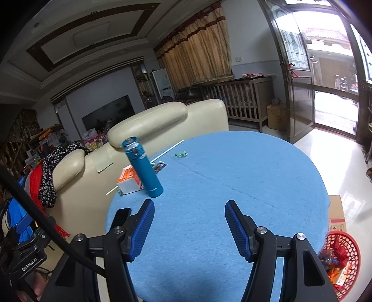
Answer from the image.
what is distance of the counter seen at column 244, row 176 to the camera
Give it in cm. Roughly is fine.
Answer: 48
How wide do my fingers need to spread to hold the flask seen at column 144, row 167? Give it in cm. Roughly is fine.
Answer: 6
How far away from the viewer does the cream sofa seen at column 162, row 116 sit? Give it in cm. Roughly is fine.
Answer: 81
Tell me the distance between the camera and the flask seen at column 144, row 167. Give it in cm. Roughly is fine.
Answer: 47
